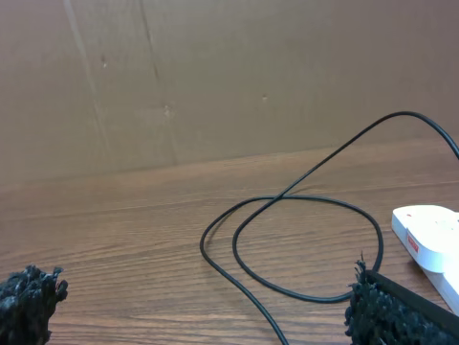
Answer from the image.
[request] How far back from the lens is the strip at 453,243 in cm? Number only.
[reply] 26.0
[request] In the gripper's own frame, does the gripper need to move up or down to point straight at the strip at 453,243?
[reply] down
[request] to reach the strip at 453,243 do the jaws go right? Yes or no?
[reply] Yes.
